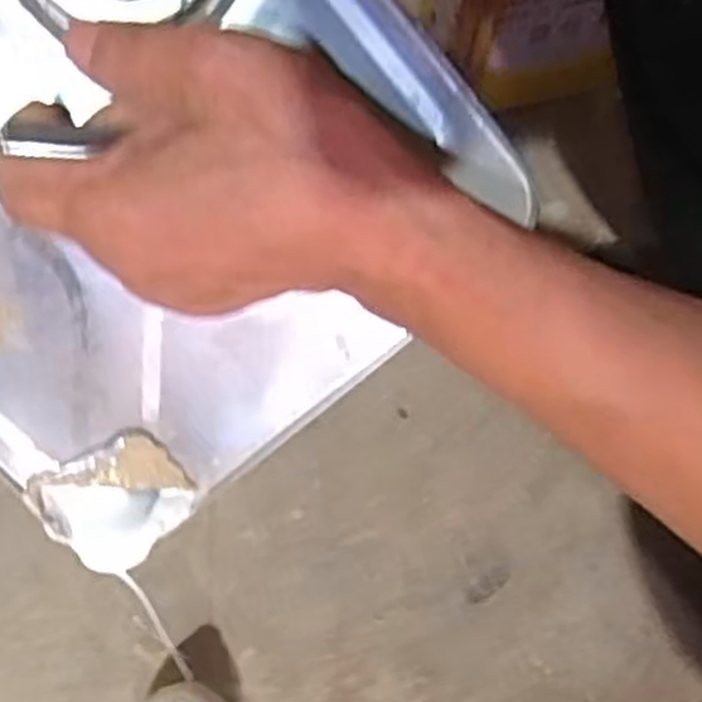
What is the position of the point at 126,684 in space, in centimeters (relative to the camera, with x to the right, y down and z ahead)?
(-14.8, 22.0, 59.1)

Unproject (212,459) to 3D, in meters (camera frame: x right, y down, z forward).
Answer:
(-0.060, 0.046, 0.388)

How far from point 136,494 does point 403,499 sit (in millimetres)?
318

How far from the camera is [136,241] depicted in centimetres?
28.0

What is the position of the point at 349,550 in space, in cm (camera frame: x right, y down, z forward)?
(-0.4, 14.0, 65.6)

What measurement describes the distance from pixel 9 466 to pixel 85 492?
0.111 ft

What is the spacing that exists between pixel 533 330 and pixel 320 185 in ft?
0.244

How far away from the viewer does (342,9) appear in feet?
1.127

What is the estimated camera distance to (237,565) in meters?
0.637

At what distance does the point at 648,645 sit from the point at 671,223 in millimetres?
274

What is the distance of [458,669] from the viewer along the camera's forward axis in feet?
2.046

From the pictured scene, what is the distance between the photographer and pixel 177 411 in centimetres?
38.1

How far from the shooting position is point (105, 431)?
1.239 ft

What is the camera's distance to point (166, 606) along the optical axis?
612mm

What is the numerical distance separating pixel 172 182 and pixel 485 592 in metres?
0.460

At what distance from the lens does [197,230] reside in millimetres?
277

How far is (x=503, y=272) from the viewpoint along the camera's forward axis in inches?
11.04
